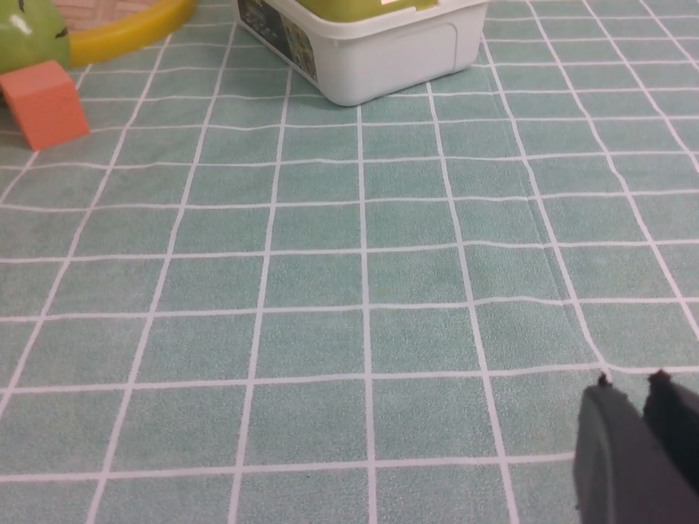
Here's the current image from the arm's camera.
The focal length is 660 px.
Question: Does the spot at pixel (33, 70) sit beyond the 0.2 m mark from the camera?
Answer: yes

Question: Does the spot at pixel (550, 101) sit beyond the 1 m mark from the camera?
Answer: no

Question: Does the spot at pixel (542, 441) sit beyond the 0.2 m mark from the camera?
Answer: yes

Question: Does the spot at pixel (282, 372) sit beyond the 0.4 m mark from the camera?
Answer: no

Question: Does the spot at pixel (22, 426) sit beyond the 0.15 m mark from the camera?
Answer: yes

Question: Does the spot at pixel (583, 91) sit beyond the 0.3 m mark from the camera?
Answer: yes

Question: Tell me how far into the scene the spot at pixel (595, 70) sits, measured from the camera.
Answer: 0.461 m

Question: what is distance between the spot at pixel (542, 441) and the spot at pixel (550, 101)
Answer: 0.261 m

